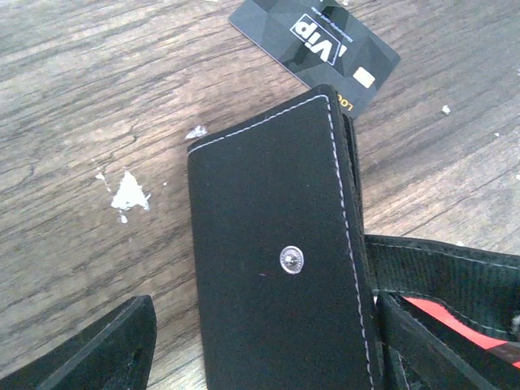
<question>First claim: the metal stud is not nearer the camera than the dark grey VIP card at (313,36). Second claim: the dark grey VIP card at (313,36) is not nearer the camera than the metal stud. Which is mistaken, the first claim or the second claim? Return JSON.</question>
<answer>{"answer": "the first claim"}</answer>
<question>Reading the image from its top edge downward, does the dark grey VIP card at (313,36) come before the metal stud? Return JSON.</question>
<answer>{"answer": "yes"}</answer>
